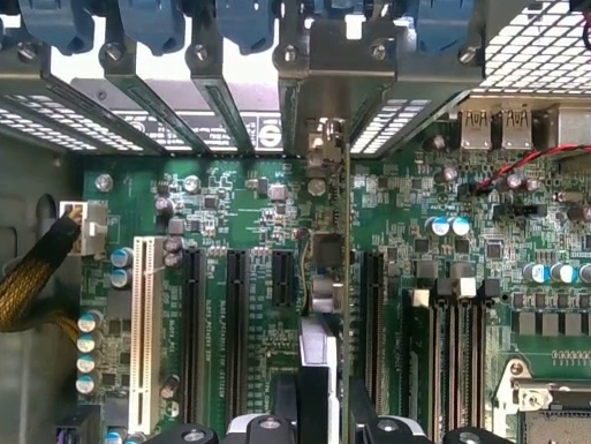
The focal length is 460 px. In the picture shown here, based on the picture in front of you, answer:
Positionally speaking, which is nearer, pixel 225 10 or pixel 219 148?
pixel 225 10

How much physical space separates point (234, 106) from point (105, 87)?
0.04 m

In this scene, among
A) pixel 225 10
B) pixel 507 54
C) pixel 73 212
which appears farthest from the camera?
pixel 73 212

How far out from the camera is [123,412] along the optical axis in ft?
0.67

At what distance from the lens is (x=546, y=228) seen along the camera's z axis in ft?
0.70

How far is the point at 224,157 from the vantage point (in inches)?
8.42

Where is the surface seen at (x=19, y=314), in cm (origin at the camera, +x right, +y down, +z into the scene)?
(-9.1, 3.0, 14.5)

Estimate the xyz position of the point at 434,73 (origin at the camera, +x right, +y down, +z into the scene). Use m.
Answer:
(0.032, -0.035, 0.105)

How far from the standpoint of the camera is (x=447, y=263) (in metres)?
0.21

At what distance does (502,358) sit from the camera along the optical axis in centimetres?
21.3

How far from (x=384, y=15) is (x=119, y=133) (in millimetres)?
110

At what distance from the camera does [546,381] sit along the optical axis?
0.21 m

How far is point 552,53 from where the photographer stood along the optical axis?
0.458 ft

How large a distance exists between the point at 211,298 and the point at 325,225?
0.06 meters

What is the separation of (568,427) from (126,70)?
23.4 cm

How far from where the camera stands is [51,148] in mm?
190

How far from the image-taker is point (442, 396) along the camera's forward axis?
0.21 meters

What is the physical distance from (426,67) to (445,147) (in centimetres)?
11.0

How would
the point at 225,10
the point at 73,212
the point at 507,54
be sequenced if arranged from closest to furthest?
1. the point at 225,10
2. the point at 507,54
3. the point at 73,212

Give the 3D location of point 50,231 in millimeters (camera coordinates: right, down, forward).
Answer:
(-87, 3, 157)

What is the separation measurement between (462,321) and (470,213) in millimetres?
50

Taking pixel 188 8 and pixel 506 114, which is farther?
pixel 506 114

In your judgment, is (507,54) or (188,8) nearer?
(188,8)
